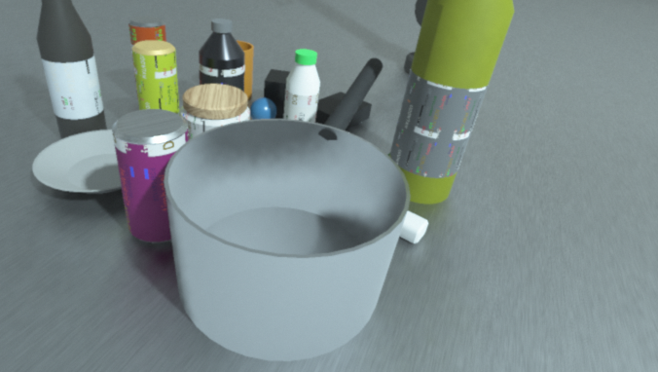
distance from the plate at <80, 164> to point <653, 22> = 252.6 cm.
the bottle at <453, 68> camera depth = 43.6 cm.
camera range to the pot at <284, 212> = 47.3 cm.
depth to point <350, 161> = 42.4 cm.
shallower of point <227, 318> and the plate at <80, 164> = Point <227, 318>.
lens-to-point <372, 349> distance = 35.0 cm.
point <95, 118> depth estimate = 53.1 cm.
